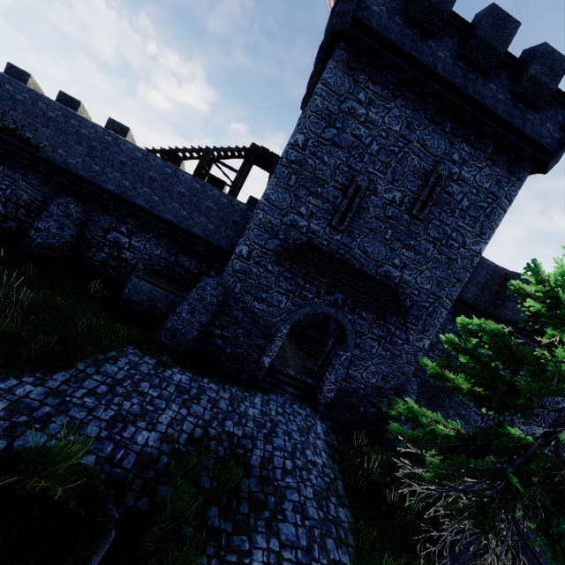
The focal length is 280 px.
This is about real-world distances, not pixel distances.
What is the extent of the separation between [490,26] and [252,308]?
13777 mm

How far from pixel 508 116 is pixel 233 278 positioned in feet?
42.2

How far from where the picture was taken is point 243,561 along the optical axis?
527cm

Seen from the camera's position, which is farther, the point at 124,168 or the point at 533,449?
the point at 124,168

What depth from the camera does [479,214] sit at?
12.3 meters

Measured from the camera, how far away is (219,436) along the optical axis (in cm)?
808

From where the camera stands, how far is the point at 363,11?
1030cm

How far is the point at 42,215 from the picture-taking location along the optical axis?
13383mm

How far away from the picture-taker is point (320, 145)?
1134cm

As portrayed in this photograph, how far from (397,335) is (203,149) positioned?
526 inches

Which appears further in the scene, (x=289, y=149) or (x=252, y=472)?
(x=289, y=149)

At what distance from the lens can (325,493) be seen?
7.80m

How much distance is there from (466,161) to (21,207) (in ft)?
68.5

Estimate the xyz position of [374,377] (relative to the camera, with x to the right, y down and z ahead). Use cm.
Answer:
(428, 440, 1311)

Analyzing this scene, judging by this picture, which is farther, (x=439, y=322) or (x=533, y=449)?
(x=439, y=322)

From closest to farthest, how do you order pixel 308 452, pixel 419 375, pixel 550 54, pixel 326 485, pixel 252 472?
pixel 252 472, pixel 326 485, pixel 308 452, pixel 550 54, pixel 419 375

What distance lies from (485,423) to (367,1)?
18421mm

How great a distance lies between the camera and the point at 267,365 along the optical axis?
1237 cm

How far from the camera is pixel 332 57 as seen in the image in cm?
1112

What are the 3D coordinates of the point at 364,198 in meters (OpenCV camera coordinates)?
(3.41, -3.53, 11.81)

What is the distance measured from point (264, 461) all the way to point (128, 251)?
1215 cm

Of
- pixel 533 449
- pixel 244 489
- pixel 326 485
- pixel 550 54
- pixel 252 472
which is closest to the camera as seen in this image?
pixel 533 449

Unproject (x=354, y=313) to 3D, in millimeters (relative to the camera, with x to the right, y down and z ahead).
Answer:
(3196, 1392, 12547)
